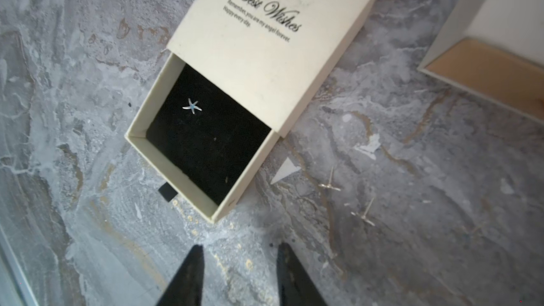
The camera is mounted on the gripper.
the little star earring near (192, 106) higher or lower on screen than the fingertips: Higher.
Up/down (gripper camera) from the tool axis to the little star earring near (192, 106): Up.
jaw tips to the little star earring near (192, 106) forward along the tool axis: 7cm.
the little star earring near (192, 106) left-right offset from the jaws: Left 3cm.
